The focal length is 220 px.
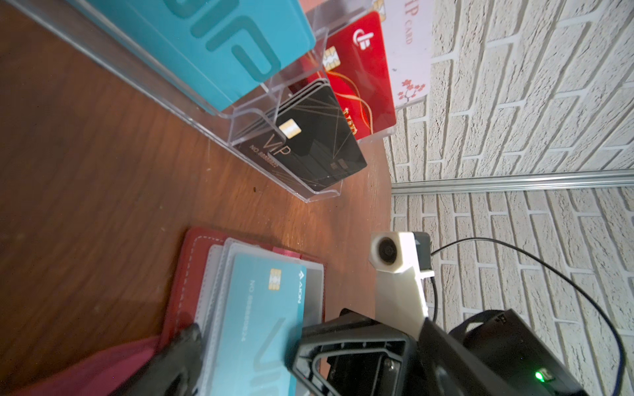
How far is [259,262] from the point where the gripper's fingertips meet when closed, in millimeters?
45

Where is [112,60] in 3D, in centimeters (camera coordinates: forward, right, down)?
(7.3, -6.6, -4.5)

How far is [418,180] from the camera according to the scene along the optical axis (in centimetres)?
78.7

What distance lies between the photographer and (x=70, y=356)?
0.064 m

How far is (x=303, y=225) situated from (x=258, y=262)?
7.8 cm

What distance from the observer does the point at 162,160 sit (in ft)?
0.292

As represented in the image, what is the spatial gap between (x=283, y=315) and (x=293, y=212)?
0.074m

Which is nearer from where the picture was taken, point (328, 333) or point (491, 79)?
point (328, 333)

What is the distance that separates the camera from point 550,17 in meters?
0.361

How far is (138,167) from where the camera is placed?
0.266ft

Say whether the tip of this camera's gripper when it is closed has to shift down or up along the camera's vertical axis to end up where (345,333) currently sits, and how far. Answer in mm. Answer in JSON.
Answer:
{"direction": "down", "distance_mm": 26}

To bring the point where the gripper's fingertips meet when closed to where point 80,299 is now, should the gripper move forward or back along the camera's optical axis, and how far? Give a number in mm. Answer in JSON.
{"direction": "back", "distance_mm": 28}

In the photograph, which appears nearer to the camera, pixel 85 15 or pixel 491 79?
pixel 85 15

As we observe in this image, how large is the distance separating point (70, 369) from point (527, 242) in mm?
868

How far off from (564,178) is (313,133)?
0.873 meters

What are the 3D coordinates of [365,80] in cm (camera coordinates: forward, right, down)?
(13.2, 3.2, -7.0)

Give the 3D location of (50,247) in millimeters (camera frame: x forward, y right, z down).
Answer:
(61, -72, 11)

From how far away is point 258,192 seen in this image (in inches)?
5.58

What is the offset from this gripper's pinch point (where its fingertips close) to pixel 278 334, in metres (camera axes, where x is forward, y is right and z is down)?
(0.034, -0.018, 0.018)

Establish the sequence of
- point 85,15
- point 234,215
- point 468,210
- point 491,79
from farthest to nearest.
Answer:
point 468,210 > point 491,79 > point 234,215 > point 85,15

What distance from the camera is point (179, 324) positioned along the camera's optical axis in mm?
88

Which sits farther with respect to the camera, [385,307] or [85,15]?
[385,307]

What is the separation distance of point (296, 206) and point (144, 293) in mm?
118

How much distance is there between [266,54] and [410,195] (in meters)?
0.811

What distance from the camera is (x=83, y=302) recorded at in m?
0.067

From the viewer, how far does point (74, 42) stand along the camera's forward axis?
66 millimetres

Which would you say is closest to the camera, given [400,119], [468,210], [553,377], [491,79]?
[553,377]
